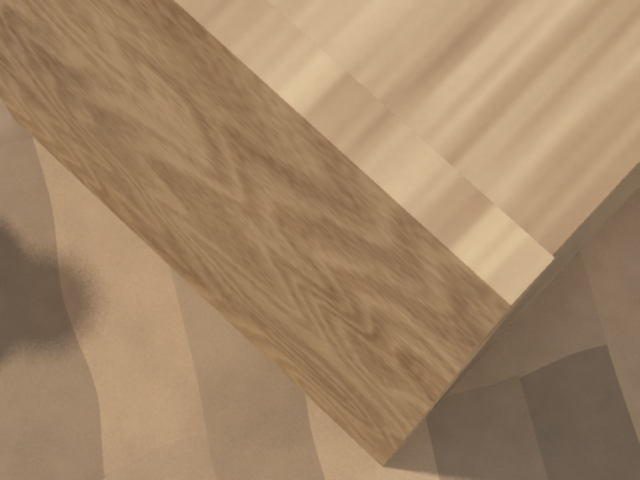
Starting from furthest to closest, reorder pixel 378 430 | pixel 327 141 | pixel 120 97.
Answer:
pixel 378 430, pixel 120 97, pixel 327 141

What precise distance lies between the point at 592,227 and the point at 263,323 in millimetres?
139

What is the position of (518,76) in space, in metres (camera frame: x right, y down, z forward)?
(0.027, -0.023, 0.197)

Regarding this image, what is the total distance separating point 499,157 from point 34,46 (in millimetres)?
171

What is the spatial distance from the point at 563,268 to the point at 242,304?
0.130 m

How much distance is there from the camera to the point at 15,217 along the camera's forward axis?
0.508 meters

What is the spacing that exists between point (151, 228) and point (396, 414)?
12.8 centimetres

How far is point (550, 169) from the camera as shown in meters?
0.195

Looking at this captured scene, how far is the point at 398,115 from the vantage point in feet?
0.643

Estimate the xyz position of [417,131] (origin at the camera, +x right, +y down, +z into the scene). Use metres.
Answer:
(0.013, -0.015, 0.196)

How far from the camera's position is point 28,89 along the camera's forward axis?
411 millimetres

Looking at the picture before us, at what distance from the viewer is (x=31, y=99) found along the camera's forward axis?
0.426 meters

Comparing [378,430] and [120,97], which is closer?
[120,97]

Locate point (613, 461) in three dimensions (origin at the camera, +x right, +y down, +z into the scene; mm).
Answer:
(101, 76, 492)

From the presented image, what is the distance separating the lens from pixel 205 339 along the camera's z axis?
1.638 ft

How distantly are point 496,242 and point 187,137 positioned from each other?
99 millimetres

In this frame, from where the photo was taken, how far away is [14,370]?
0.496 meters

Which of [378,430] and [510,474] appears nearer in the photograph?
[378,430]

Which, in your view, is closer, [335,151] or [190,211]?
[335,151]

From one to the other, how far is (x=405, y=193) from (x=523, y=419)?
1.032ft

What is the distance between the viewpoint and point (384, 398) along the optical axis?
1.158ft

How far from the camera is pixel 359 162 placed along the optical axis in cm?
19.4

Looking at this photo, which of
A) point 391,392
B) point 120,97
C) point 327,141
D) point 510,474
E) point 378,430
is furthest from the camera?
point 510,474
